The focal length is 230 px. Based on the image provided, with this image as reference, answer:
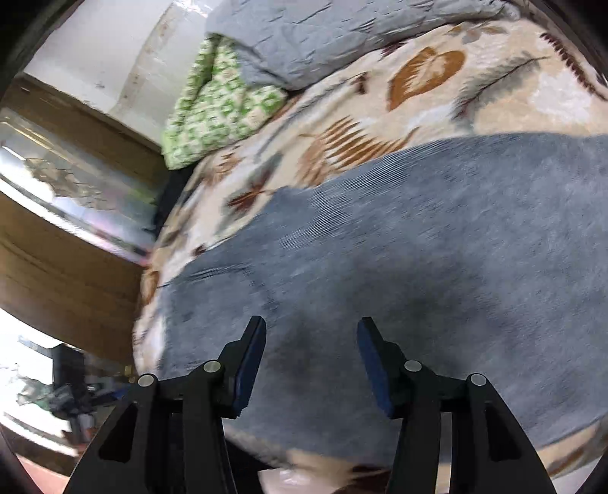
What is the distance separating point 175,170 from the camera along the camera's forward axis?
650 mm

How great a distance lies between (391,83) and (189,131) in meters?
0.537

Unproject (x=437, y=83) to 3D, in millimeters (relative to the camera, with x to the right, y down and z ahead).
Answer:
(163, -224, 199)

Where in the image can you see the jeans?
[418,266]

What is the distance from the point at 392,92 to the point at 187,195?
0.586 metres

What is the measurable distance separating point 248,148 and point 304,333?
44.4cm

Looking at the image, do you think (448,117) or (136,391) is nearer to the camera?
(136,391)

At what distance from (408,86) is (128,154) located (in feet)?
3.783

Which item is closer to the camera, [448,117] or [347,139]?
[448,117]

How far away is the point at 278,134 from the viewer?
399 millimetres

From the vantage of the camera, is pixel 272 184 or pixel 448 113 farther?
pixel 272 184

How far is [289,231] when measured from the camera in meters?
0.213

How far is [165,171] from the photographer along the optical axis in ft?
3.106

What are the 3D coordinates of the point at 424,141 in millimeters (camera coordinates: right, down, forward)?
(109, -111, 180)

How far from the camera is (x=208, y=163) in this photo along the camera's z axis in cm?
59.3

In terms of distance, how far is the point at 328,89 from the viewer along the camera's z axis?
35.7cm

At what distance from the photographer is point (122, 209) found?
0.767 metres

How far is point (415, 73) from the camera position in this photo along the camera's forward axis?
228mm
